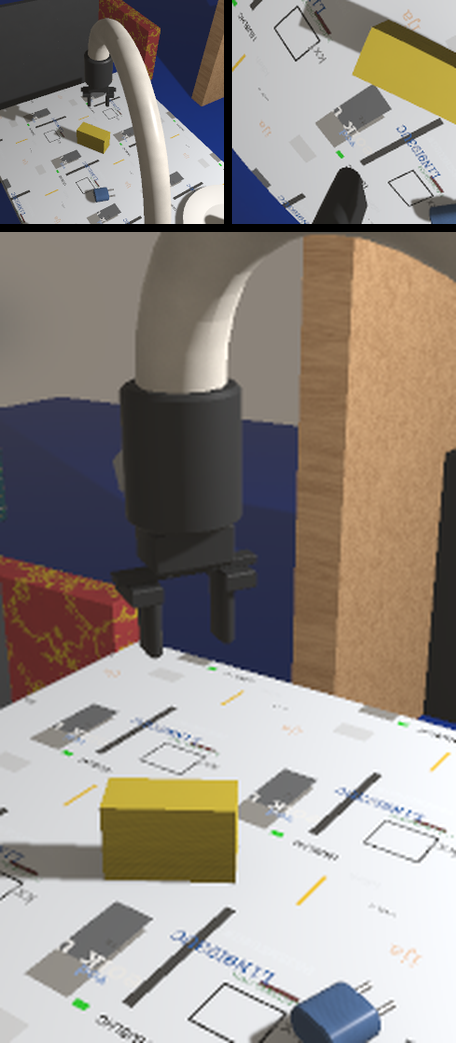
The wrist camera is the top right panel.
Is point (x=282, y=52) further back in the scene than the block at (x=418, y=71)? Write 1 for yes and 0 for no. 1
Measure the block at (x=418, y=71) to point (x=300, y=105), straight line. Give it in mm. Close to 157 mm.
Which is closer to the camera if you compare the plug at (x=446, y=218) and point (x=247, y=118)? It looks like the plug at (x=446, y=218) is nearer.
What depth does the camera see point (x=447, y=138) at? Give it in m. Roughly 0.274 m from the viewpoint.
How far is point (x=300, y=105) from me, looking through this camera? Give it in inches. Point (x=300, y=105) sits about 12.5 in away.
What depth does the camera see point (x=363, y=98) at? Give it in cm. 28.8 cm.
